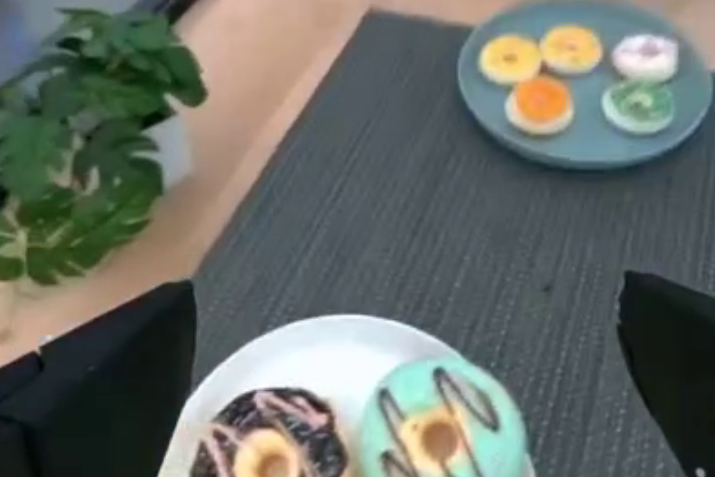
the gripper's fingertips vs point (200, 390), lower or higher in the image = Higher.
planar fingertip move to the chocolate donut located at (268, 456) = Left by 5 centimetres / down by 18 centimetres.
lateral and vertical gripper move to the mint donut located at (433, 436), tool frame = Right by 3 centimetres / down by 16 centimetres.
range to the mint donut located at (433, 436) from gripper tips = 21 centimetres.
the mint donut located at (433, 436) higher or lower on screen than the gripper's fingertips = Lower.
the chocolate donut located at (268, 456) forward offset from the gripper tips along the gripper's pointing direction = 14 centimetres.
